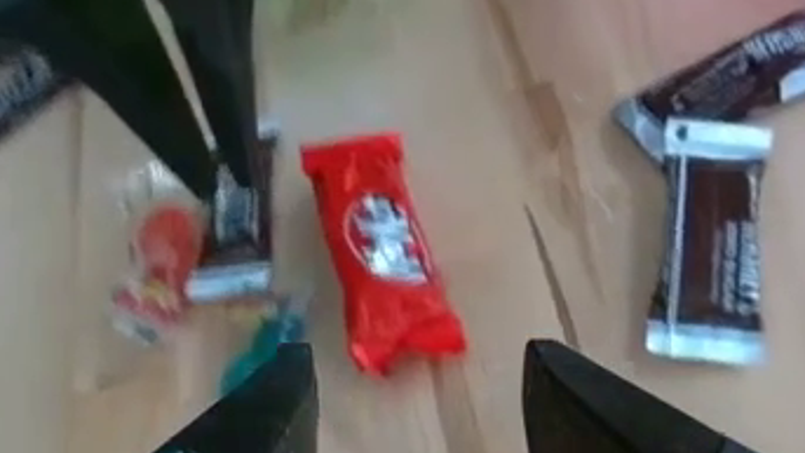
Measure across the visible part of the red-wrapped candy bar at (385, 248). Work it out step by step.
Actual size: about 3.1 cm
Opposite edges: (335, 262), (423, 239)
Apparent size = sqrt((423 - 335)^2 + (262 - 239)^2) = 91 px
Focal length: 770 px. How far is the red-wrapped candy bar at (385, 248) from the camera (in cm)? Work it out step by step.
Distance = focal length * actual size / apparent size = 770 * 3.1 / 91 = 26.2 cm
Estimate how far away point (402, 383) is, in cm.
24.6
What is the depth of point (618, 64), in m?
0.28
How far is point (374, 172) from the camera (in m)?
0.27
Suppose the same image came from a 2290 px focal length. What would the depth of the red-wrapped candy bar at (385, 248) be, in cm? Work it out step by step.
Distance = focal length * actual size / apparent size = 2290 * 3.1 / 91 = 78.0 cm
